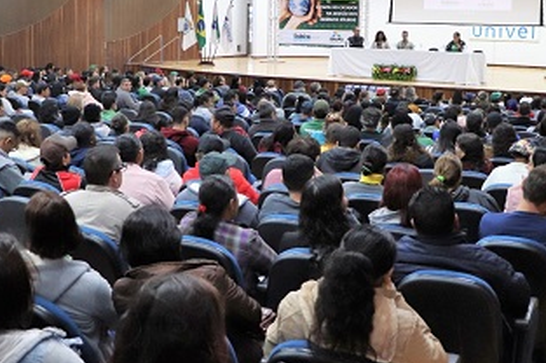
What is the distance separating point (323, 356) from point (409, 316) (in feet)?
1.01

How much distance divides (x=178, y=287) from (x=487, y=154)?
5.14 m

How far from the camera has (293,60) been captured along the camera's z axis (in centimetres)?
2395

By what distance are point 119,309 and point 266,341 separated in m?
0.49

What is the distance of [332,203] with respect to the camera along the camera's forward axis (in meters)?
3.32

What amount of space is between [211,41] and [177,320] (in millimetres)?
23149

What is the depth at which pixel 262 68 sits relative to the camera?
66.2ft

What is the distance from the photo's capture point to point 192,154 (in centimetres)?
670

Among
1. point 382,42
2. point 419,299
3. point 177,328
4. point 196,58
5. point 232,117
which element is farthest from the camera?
point 196,58

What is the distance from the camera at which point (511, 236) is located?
4.00 meters

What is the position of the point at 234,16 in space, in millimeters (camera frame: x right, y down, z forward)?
(-1210, -5194, 25179)

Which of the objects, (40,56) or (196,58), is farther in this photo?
(196,58)

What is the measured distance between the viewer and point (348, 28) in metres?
23.6

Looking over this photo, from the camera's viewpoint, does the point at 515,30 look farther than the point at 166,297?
Yes

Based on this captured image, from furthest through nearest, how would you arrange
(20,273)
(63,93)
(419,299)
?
(63,93), (419,299), (20,273)

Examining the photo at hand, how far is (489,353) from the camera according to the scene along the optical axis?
3.16 meters

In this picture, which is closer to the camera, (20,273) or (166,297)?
(166,297)

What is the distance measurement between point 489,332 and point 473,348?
0.10 m

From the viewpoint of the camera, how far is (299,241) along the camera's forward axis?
142 inches

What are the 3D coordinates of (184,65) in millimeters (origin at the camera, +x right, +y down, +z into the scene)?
(-2369, -3087, 21260)

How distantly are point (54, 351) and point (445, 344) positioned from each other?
1.73 metres

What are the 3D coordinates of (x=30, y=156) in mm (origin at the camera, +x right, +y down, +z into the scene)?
(-1737, -180, 5690)

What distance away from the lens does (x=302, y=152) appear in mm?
5433
